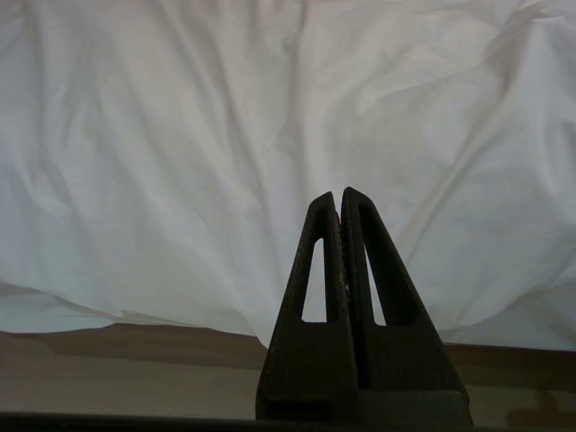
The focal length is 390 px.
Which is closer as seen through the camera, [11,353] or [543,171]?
[543,171]

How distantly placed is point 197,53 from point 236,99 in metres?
0.093

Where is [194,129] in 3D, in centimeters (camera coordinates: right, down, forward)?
(-8.3, -7.7, 35.5)

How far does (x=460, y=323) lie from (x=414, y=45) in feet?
0.936

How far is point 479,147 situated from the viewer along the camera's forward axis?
30.4 centimetres

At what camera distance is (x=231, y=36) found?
45.0 cm

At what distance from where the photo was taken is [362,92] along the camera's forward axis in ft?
1.231

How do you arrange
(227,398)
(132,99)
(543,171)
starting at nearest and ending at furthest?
(543,171) < (132,99) < (227,398)

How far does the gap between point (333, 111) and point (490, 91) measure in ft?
0.437

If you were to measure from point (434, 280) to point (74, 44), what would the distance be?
1.385ft

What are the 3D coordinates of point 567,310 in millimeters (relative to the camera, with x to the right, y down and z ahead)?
(300, 102, 403)

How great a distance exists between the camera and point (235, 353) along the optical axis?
871 millimetres

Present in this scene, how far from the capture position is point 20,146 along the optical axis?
0.369 m

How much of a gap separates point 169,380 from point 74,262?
0.624 metres

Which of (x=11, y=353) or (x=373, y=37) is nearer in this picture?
(x=373, y=37)

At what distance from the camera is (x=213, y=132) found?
0.360 metres

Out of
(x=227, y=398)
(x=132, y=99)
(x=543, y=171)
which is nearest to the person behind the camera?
(x=543, y=171)

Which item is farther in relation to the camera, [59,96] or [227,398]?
[227,398]

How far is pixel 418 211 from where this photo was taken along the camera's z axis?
0.311m

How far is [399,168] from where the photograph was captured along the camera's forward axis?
1.055 ft

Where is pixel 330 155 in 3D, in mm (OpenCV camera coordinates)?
(38, -53, 345)

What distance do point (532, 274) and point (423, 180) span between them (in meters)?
0.124

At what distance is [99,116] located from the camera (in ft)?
1.188
